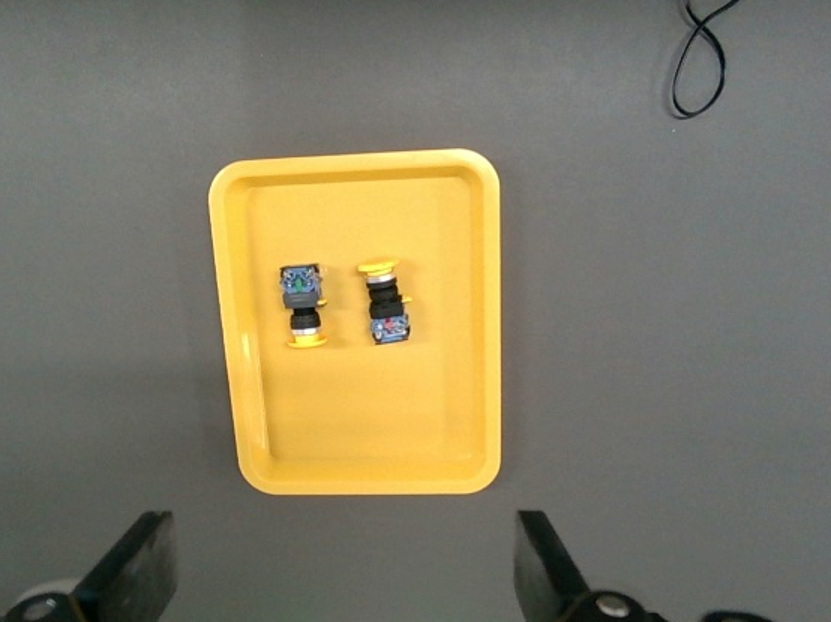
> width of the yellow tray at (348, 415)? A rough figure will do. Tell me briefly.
Best guess: 266 millimetres.
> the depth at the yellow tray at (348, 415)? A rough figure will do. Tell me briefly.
Approximately 607 millimetres.
